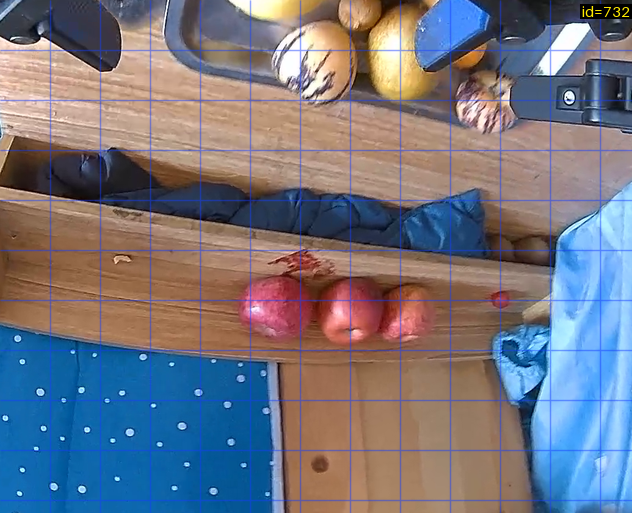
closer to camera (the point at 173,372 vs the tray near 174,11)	tray near 174,11
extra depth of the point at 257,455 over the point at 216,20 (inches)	5.9
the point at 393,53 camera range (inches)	10.0
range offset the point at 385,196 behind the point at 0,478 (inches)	7.0
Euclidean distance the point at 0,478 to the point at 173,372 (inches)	7.9
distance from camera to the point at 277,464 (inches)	16.6
